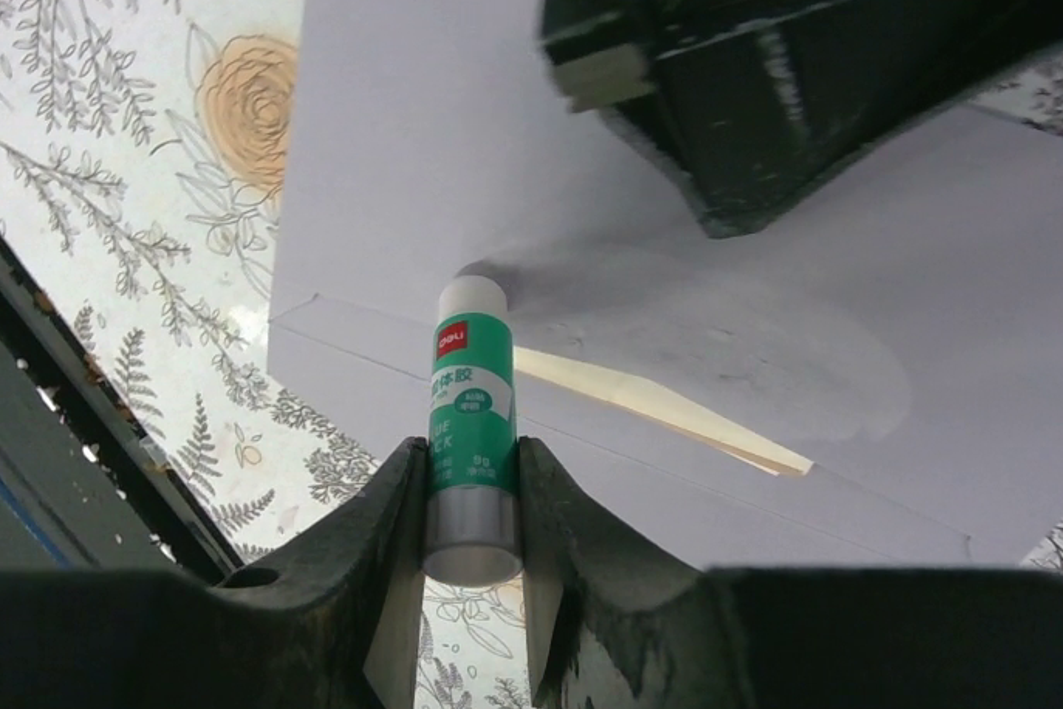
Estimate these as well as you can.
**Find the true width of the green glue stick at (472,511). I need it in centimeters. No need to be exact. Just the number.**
2

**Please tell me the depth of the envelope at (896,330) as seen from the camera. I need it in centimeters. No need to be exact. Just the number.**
16

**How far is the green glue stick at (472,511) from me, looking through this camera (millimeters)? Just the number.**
125

